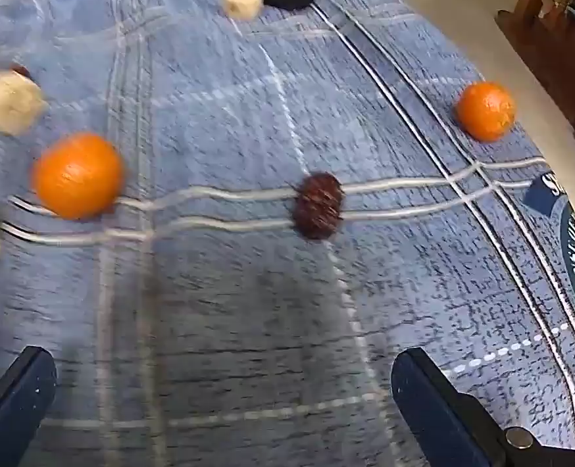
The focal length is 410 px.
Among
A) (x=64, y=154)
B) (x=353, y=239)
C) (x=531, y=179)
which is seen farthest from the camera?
(x=531, y=179)

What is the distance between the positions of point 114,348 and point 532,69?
8.839 ft

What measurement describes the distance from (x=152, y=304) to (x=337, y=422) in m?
0.07

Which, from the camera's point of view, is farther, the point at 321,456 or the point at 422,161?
the point at 422,161

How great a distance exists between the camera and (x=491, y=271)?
0.14 meters

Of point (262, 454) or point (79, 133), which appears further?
point (79, 133)

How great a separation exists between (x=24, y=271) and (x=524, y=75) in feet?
8.40

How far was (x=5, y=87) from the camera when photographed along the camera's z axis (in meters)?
0.15

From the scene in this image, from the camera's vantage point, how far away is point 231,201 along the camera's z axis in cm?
16.1

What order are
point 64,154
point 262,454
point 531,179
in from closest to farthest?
point 262,454, point 64,154, point 531,179

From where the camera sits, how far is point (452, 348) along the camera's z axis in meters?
0.13

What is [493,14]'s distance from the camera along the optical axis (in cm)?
247.0

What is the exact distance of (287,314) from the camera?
0.14 metres

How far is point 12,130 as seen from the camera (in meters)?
0.17

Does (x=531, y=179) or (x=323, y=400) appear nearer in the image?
(x=323, y=400)

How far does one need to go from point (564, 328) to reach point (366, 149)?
4.63 inches

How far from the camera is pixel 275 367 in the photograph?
12.5 cm

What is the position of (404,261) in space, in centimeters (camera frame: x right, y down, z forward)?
(4.5, 1.1, 15.1)

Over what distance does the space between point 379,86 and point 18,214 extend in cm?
20.2

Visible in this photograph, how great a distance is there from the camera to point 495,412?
0.359ft

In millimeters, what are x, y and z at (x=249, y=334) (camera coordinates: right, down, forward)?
(-12, 33, 130)

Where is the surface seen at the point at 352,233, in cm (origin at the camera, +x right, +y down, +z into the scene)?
(2.6, 0.0, 15.8)

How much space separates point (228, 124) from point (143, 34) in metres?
0.11
